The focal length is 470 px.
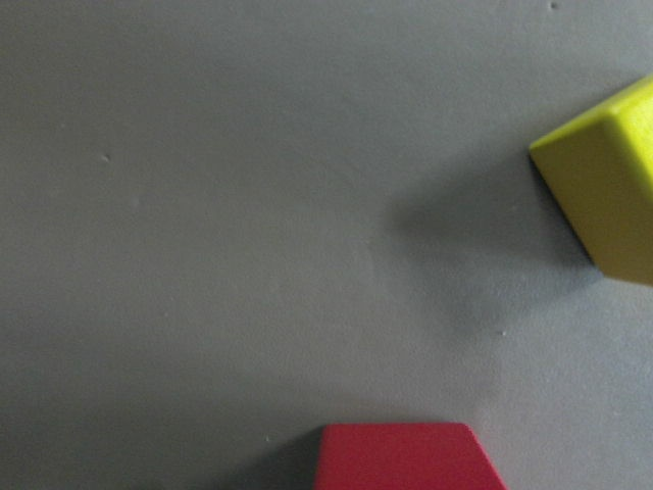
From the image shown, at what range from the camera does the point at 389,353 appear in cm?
15.9

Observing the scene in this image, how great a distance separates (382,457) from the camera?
13.3 cm

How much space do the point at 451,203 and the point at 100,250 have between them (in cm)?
12.0

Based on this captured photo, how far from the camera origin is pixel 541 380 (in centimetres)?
15.7

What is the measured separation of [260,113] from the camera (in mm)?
158

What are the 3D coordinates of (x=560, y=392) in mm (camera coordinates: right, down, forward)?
(78, 48, 157)

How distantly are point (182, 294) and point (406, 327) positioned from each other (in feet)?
0.252

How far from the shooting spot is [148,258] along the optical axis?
162 millimetres

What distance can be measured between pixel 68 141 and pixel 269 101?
0.071 meters

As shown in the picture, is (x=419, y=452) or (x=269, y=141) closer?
(x=419, y=452)

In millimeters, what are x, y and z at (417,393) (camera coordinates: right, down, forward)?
(31, 49, 159)

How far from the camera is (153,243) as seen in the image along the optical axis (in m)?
0.162

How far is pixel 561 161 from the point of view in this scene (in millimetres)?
136

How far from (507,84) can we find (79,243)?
15.3 centimetres

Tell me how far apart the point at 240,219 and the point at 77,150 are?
0.061 meters

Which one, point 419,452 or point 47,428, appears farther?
point 47,428

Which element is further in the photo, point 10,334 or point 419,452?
point 10,334

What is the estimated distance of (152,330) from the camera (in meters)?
0.163

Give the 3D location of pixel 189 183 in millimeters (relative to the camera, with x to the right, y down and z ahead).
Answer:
(-46, -22, 160)

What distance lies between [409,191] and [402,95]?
0.032m

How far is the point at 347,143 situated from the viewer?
6.19 inches
